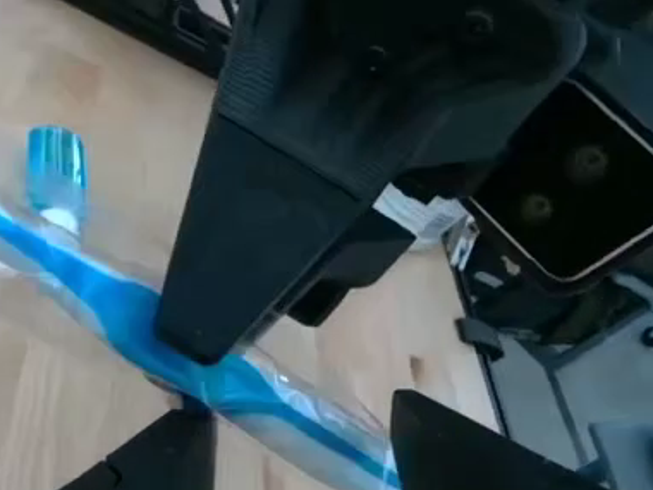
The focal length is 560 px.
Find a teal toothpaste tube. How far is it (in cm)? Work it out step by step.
Location: (54, 169)
Edges: (26, 183), (88, 183)
Size in pixels = 88 - 26 = 62 px
True size: about 3.6 cm
Distance = focal length * true size / size in pixels = 560 * 3.6 / 62 = 32.5 cm
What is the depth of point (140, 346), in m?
0.093
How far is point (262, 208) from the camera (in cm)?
8.7
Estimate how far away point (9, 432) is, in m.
0.252
